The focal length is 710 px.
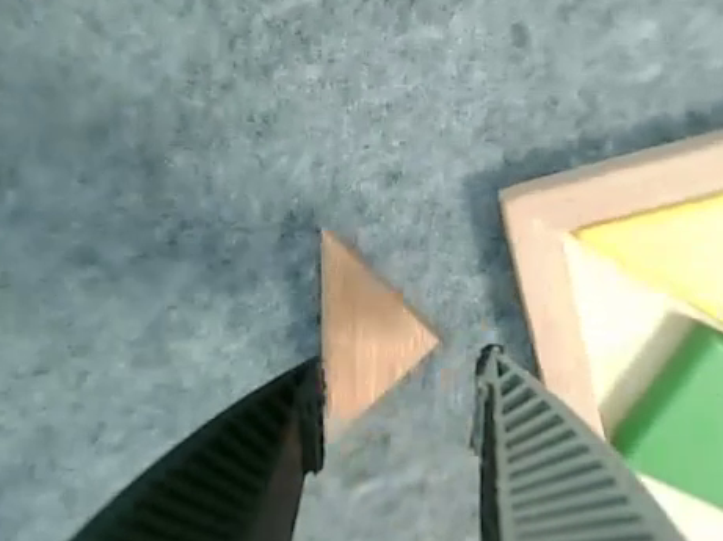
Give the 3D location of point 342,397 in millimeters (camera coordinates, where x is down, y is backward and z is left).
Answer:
(28, -159, 4)

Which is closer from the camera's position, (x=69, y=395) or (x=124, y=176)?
(x=124, y=176)

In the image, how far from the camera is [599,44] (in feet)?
0.432

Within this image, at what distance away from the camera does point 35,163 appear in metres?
0.147

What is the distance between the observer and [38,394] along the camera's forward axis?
0.169 m

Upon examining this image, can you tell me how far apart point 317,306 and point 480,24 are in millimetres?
67

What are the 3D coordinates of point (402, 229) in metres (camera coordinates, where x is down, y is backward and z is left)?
(-0.009, -0.148, -0.009)

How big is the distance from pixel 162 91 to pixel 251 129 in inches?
0.74

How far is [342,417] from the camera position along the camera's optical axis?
0.530 feet

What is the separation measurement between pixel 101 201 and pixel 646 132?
0.111 metres

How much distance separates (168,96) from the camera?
14.0cm

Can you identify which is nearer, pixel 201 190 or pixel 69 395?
pixel 201 190

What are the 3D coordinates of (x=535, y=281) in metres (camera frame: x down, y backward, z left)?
(0.002, -0.141, -0.035)

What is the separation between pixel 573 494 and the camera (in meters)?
0.089

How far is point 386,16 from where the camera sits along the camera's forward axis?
0.434 ft

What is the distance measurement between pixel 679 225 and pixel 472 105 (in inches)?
1.78

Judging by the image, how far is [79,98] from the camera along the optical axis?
14.1 cm

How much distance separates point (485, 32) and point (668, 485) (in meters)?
0.104

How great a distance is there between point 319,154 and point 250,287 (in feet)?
0.110

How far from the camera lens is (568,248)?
0.472 ft
